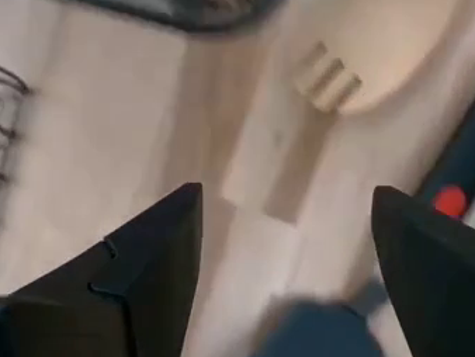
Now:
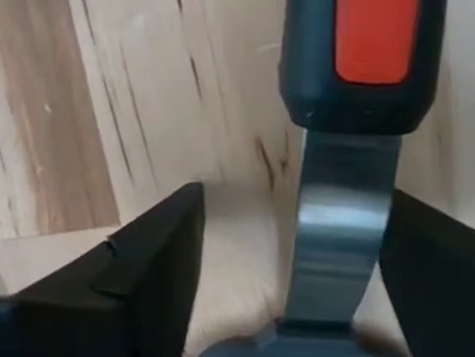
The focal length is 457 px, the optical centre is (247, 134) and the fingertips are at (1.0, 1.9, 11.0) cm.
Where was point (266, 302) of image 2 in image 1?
[334, 292]
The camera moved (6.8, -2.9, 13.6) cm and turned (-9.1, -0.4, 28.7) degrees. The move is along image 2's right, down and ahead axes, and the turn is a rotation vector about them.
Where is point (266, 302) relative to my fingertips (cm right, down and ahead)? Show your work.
Match in image 1: (334, 292)
Lens distortion: small
Without the rotation = (334, 292) rotated by (9.1, 0.4, -28.7) degrees = (380, 158)
Disparity in y = 158 - 302 = -144 px
Pixels from centre = 158 - 134 = 24 px
Depth = (focal length × move down - pixels from centre × move ahead) / disparity = (457 × (-2.9) - 24 × 13.6) / (-144) = (-1325.3 - 326.4) / (-144) = -1651.7 / (-144) = 11.5 cm
Right of the camera = (x - centre x) × depth / focal length = (266 - 247) × 11.5 / 457 = 0.5 cm
Down from the camera = (y - centre y) × depth / focal length = (302 - 134) × 11.5 / 457 = 4.2 cm
From the fingertips = (right, down, depth) - fingertips = (0.5, 4.2, 11.5) - (1.0, 1.9, 11.0) = (-0.5, 2.3, 0.5) cm
Is that point where the fingertips would close? no
